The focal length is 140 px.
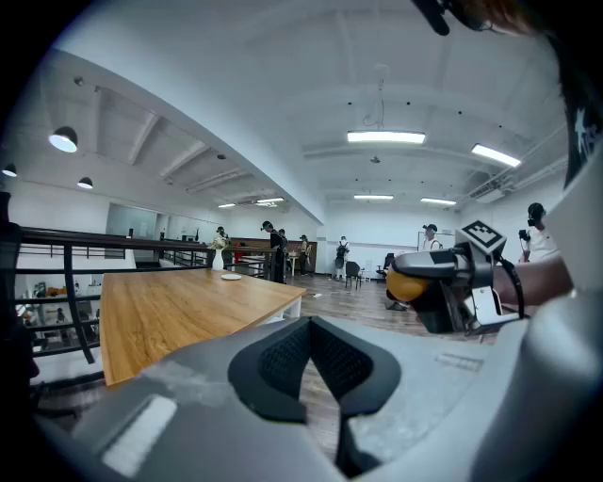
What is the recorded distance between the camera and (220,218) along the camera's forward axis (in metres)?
5.88

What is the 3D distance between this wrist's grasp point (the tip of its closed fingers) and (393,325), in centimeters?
237.6

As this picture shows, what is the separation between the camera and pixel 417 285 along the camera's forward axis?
148mm

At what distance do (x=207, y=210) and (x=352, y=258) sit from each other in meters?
6.47

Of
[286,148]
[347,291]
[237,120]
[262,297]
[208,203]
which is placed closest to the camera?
[262,297]

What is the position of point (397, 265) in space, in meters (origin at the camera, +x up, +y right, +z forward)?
(-0.026, 0.116, 0.161)

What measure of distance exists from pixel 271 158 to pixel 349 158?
2128 millimetres

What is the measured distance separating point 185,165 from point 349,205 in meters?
5.97

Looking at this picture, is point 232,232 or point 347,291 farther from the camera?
point 232,232

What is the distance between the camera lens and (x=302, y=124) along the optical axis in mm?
2356

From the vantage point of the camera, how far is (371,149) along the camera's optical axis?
273.3cm

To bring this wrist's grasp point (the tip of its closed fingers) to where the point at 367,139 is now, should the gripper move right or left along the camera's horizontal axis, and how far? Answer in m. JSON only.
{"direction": "right", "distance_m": 0.938}

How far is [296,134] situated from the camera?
262.6 cm

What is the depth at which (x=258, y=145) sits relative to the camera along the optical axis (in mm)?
1765

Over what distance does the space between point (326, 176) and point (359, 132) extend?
100.22 inches

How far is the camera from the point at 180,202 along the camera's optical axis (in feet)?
15.48

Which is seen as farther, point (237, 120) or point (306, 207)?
point (306, 207)

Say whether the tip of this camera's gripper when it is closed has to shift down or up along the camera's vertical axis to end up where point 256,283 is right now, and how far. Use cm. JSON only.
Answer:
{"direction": "down", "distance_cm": 22.2}

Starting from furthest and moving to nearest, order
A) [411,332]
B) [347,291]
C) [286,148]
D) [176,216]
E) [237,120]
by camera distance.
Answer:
[176,216] → [347,291] → [286,148] → [411,332] → [237,120]

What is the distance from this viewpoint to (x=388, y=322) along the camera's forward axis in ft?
6.04

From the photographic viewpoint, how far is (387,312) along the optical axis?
87.39 inches

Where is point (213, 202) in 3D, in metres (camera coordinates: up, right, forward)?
(1.901, -4.170, 5.751)

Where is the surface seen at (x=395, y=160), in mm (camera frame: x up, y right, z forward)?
(2118, 2281, 2940)

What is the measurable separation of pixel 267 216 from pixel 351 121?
4.61 m

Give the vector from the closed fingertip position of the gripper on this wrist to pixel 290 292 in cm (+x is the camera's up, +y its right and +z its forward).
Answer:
(-24.5, -9.5, 74.7)

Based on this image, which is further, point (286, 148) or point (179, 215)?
point (179, 215)

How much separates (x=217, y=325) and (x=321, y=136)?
3.52 meters
